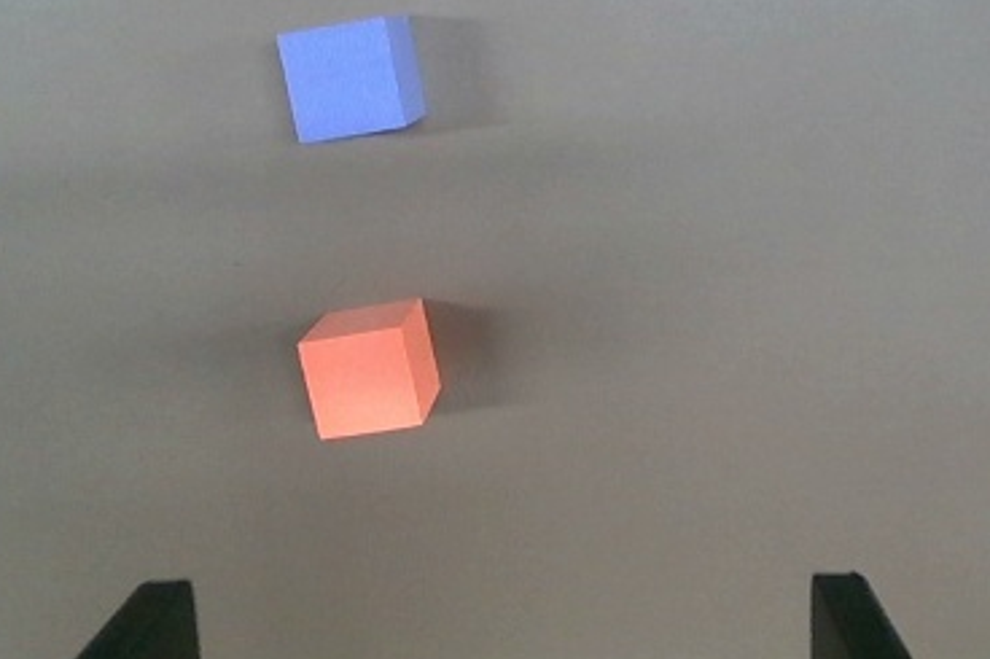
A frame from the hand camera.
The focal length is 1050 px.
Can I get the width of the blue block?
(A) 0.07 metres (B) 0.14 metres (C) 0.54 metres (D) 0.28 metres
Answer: A
